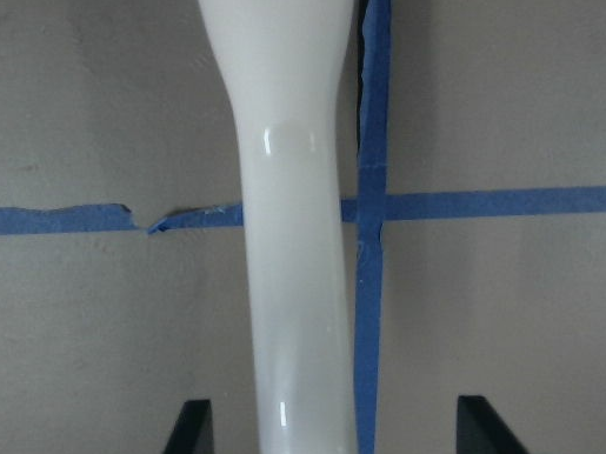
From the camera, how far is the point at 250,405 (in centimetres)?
21.9

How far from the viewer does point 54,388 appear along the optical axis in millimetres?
211

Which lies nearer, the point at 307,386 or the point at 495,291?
the point at 307,386

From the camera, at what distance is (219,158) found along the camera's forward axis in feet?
0.597

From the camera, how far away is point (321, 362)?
12.3cm

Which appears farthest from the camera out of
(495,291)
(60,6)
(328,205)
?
(495,291)

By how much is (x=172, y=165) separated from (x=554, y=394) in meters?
0.178

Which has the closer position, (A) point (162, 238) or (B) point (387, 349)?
(A) point (162, 238)

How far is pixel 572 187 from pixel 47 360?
203 mm

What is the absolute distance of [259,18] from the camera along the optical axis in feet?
0.373

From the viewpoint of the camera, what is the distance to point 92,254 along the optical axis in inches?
7.54

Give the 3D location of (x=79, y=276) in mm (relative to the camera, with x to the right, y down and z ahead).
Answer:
(-80, 18, 194)

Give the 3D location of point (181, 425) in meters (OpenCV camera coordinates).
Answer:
(-0.030, 0.050, 0.136)

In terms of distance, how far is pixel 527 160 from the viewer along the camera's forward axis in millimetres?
189

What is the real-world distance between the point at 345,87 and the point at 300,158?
0.065 metres

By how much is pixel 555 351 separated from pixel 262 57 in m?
0.172

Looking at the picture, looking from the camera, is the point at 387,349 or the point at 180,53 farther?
the point at 387,349

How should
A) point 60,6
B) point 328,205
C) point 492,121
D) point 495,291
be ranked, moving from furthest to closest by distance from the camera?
point 495,291
point 492,121
point 60,6
point 328,205

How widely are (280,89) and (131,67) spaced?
0.074 meters

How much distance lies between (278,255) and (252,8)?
0.053m

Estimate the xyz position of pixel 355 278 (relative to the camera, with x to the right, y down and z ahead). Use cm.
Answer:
(1.9, 1.9, 20.1)

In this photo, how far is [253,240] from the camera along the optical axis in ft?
0.403

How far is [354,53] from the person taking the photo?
0.565 ft
